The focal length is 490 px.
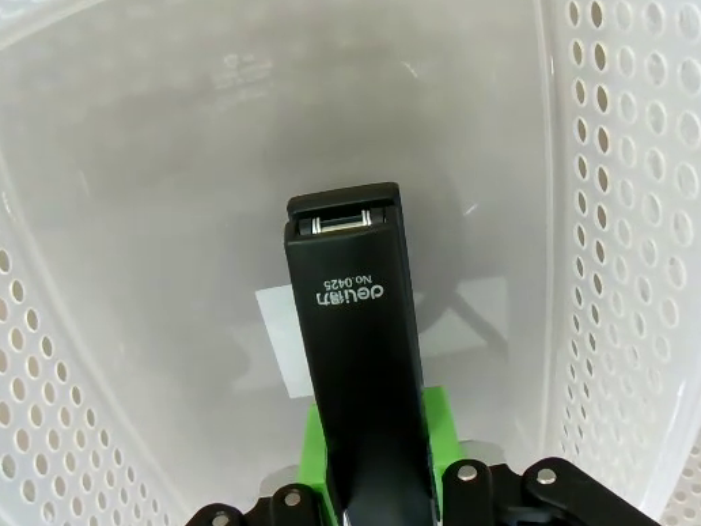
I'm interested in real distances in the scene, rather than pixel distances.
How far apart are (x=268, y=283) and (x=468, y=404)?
0.322 ft

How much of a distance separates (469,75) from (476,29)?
0.014 m

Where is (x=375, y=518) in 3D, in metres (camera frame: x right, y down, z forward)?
(0.007, 0.071, 0.125)

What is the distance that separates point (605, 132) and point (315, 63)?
0.083 m

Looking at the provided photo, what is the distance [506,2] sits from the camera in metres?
0.125

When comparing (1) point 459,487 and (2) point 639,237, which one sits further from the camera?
(2) point 639,237

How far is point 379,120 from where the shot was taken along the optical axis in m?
0.141

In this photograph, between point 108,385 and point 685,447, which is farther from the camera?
point 108,385

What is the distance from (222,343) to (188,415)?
42 millimetres

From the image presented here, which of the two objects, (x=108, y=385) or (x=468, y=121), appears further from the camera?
(x=108, y=385)

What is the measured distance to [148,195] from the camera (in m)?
0.145

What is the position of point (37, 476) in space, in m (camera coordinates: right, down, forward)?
(-0.107, 0.070, 0.132)

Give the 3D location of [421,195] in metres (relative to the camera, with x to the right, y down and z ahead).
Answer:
(0.022, -0.021, 0.152)

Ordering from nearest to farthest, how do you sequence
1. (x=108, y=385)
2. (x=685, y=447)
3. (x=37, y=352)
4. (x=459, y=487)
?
(x=459, y=487)
(x=685, y=447)
(x=37, y=352)
(x=108, y=385)

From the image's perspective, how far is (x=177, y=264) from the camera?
15.7 centimetres

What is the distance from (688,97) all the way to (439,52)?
0.071 meters

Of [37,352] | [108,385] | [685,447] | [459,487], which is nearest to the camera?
[459,487]

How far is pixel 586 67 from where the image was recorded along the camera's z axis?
11.9cm

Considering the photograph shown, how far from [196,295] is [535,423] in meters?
0.157

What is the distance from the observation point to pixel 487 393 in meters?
0.194

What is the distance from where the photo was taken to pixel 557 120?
0.464ft

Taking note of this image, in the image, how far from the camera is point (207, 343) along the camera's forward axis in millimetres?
172

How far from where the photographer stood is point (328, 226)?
0.377 ft
